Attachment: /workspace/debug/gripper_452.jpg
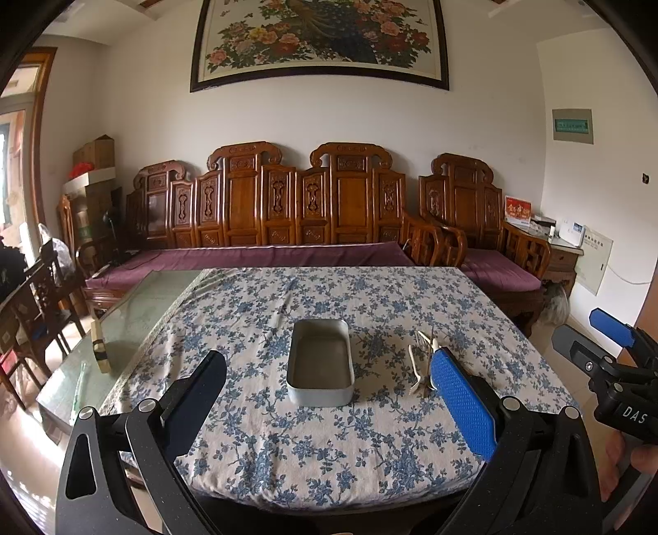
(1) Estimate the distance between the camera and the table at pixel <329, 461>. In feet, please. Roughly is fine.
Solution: 1
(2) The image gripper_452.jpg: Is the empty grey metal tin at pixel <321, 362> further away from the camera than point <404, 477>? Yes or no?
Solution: yes
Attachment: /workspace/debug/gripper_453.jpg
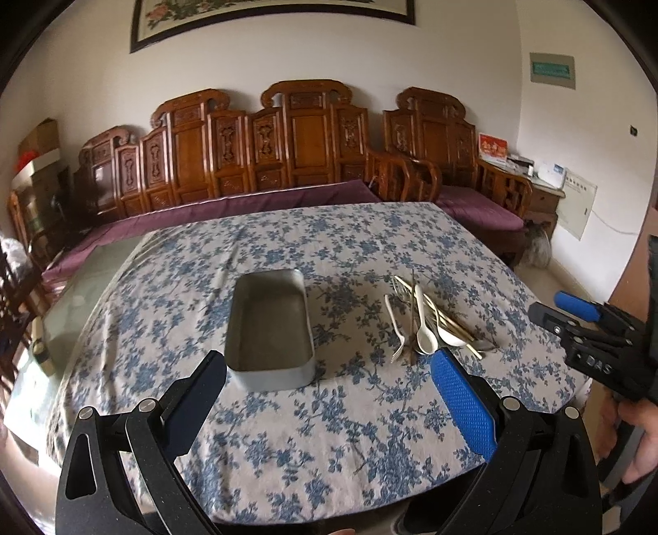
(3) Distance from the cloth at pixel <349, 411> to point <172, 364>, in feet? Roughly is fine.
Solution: 1
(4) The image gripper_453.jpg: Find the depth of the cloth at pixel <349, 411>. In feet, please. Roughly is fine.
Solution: 1
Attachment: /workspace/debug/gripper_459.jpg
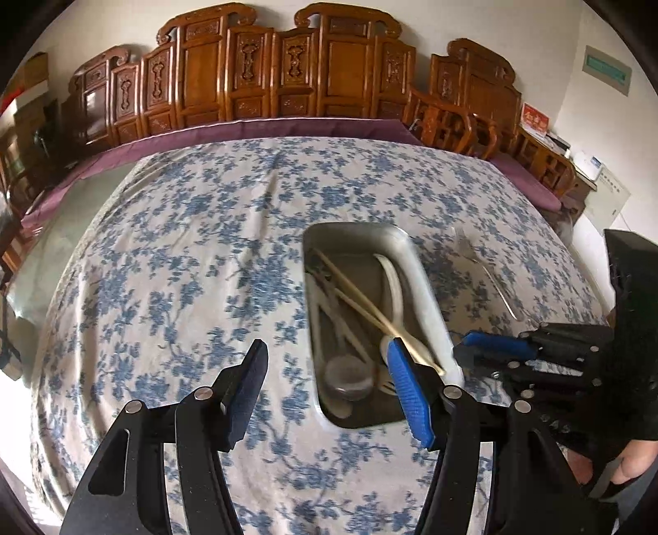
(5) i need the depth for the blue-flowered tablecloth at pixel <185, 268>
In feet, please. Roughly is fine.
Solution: 1
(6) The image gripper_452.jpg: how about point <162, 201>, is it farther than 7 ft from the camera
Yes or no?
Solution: no
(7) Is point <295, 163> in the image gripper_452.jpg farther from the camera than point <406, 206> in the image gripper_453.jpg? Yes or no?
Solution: yes
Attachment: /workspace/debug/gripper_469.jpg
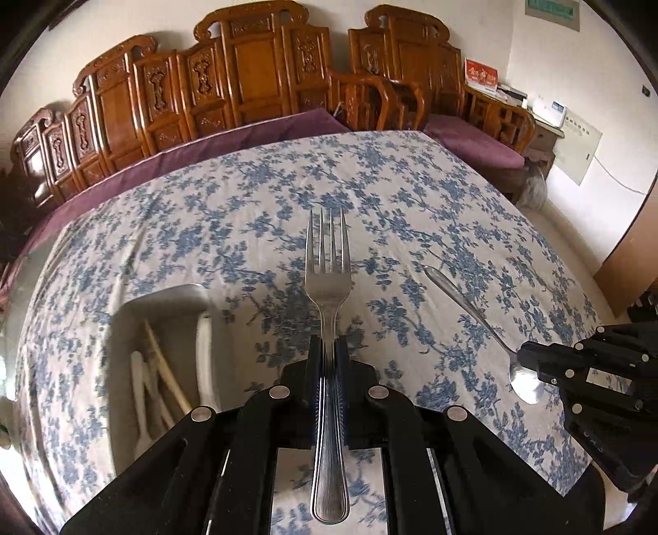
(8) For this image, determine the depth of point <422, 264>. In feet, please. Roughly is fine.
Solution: 1
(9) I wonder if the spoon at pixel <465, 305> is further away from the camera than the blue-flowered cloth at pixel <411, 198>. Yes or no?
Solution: no
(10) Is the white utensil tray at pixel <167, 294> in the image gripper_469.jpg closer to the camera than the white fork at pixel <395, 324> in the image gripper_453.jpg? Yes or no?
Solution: yes
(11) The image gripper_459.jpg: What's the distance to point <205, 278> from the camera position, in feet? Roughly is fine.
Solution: 1
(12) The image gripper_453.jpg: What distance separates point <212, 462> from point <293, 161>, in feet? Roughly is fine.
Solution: 5
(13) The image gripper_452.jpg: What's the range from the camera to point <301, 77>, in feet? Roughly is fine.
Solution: 4
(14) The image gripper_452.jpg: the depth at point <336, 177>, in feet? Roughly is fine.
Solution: 5
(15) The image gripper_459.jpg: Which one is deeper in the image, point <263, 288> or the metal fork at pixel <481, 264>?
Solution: metal fork at pixel <481, 264>
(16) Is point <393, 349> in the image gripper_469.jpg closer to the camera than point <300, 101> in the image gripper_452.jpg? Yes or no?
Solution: yes
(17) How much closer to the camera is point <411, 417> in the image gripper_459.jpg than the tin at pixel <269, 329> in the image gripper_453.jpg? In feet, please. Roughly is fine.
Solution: 1
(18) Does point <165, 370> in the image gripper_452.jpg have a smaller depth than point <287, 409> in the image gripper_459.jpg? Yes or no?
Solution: no
